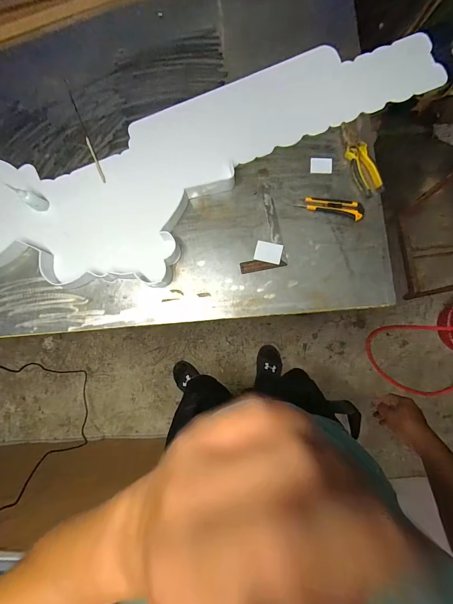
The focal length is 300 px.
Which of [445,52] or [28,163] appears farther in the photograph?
[445,52]

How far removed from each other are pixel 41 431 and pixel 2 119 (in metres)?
1.368

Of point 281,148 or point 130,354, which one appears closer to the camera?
point 281,148

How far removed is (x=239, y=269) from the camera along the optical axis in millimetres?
730

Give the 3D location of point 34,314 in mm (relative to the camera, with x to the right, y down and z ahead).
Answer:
(-496, 32, 769)

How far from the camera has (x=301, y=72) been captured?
737 mm

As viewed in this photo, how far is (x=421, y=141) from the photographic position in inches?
55.60

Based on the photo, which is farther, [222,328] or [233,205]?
[222,328]

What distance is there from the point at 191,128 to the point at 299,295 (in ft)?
1.694

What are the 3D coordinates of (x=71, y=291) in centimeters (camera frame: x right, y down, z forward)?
(-39.2, -2.7, 75.0)

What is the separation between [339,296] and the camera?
706 mm

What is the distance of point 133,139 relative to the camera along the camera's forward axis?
78.8 centimetres

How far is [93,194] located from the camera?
0.787 metres

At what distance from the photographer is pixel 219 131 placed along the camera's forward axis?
30.05 inches

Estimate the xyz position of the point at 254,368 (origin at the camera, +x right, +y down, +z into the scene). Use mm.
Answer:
(137, 326, 1457)

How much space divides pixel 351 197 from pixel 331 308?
280 millimetres

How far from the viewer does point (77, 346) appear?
5.059 ft

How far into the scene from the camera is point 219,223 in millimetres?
749

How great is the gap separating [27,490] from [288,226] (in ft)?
3.518

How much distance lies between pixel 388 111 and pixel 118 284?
148.4cm

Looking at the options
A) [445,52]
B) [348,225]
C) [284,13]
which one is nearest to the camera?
[348,225]

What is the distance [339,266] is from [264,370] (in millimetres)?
820

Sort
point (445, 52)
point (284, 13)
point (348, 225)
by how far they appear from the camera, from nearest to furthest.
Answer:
point (348, 225) → point (284, 13) → point (445, 52)
